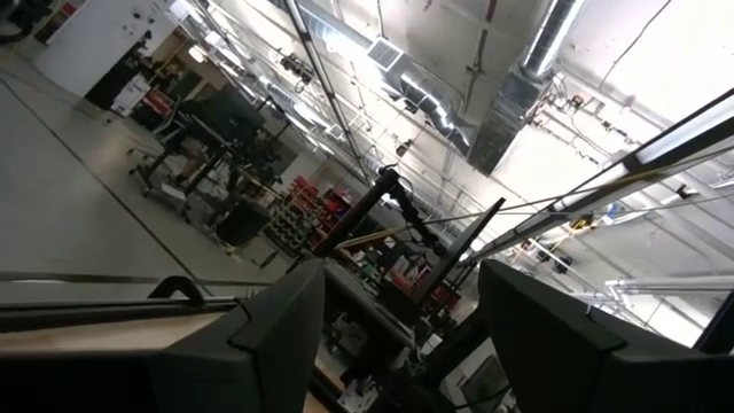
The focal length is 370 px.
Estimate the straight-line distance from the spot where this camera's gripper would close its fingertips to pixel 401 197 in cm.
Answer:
116.6

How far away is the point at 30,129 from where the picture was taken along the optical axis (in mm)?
2709

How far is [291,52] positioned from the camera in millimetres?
4704

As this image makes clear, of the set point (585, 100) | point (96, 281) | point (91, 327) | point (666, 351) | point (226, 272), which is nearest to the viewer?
point (666, 351)

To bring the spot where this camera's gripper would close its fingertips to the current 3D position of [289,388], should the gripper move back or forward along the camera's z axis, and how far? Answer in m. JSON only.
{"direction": "back", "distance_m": 0.035}

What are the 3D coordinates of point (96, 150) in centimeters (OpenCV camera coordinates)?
(-237.4, -51.5, 319.2)

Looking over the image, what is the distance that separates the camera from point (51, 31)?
11.857 ft

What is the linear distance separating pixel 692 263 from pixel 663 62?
2.086 meters

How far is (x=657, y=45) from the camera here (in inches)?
81.97

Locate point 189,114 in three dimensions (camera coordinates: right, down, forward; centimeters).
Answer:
(-188.6, -100.3, 386.0)

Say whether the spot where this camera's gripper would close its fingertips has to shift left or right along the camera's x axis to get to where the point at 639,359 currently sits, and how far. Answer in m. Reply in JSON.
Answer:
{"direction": "right", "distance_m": 0.029}

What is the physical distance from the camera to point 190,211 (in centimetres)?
359.4

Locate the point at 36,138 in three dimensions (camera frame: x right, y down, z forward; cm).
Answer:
(-241.0, -51.8, 265.0)

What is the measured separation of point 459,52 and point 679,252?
264.3cm

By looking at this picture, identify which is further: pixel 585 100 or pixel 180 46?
pixel 180 46

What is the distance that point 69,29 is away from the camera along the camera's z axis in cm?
365.8

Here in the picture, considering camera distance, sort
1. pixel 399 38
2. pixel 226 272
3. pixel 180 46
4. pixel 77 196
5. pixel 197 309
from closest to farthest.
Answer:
pixel 197 309 < pixel 77 196 < pixel 226 272 < pixel 399 38 < pixel 180 46

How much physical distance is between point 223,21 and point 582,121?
4.307 meters

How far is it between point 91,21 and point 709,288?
616.6 centimetres

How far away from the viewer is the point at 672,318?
11.484 ft

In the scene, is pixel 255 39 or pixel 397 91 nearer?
pixel 397 91

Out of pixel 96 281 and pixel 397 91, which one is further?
pixel 397 91

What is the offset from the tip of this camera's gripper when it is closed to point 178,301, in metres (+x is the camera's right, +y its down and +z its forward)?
(-0.315, 0.125, 0.477)

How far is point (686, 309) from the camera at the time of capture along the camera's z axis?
3.470m

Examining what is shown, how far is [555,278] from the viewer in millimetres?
4348

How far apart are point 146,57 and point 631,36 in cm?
460.2

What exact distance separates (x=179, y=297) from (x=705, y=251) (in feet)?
12.987
